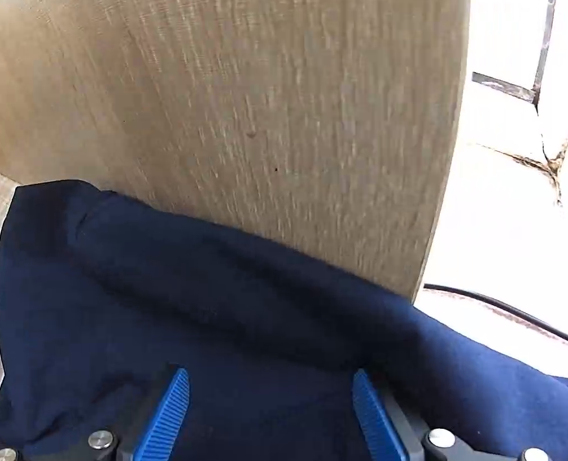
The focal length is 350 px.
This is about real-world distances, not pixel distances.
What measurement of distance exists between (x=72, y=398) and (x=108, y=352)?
3.3cm

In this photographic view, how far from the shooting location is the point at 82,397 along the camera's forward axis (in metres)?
0.135

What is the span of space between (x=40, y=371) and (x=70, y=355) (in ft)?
0.074

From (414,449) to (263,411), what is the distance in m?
0.072

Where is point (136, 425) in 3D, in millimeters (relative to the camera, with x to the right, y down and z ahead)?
(-38, 49, 74)

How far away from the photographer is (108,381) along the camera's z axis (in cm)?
13.9

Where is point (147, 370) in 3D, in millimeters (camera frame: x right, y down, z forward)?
(-62, 61, 138)

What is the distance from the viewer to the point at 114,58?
0.097 metres

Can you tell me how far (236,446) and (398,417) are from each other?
0.071 m

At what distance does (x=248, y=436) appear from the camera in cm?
11.9

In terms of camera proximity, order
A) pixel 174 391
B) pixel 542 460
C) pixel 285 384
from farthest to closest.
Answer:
pixel 285 384 > pixel 174 391 > pixel 542 460

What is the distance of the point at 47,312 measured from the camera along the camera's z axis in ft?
0.494

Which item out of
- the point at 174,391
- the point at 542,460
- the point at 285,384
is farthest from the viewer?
the point at 285,384

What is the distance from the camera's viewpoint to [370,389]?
3.79 inches

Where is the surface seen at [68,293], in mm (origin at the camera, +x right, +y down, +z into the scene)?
(-113, 30, 155)

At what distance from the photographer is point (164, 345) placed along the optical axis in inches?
5.57

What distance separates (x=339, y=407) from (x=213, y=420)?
0.168 ft

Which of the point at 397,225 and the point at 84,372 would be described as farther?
the point at 84,372

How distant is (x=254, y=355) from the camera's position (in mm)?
133

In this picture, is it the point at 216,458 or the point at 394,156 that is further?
the point at 216,458

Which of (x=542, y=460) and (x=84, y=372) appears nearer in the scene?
(x=542, y=460)

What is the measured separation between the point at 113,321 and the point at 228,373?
64mm

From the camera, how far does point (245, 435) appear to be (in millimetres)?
119
